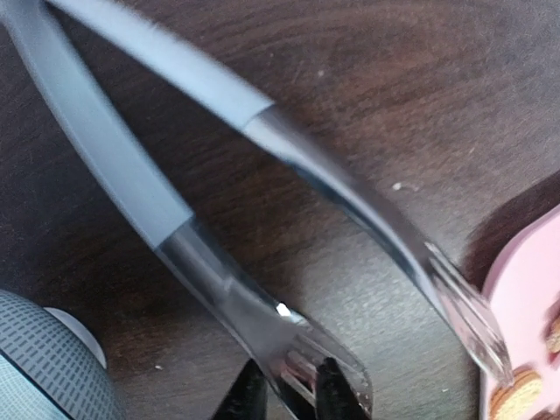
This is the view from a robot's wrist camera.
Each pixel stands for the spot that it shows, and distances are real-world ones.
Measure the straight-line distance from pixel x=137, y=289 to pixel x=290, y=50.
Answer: The straight-line distance between pixel x=137, y=289 and pixel x=290, y=50 is 0.108 m.
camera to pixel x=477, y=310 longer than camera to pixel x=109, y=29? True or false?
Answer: True
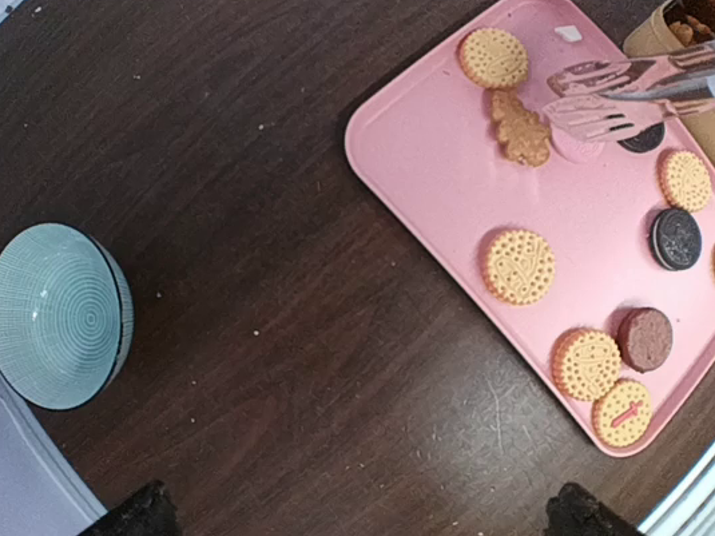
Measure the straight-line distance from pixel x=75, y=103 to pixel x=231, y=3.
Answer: The straight-line distance between pixel x=75, y=103 and pixel x=231, y=3 is 0.143 m.
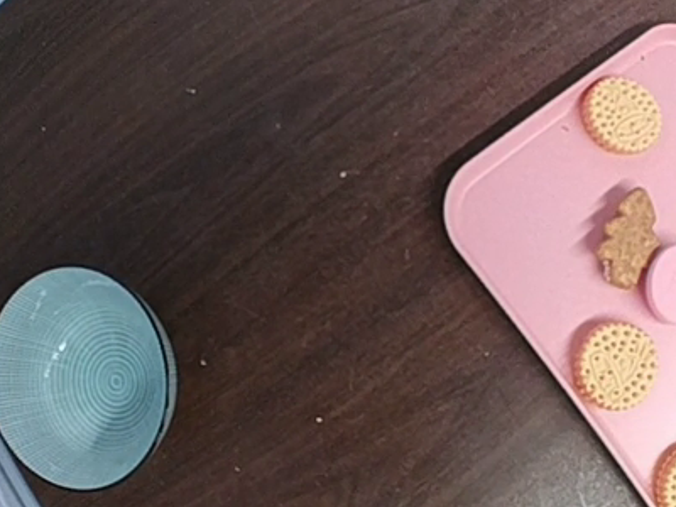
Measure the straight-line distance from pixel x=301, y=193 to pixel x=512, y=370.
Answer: The straight-line distance between pixel x=301, y=193 and pixel x=512, y=370 is 0.151 m.
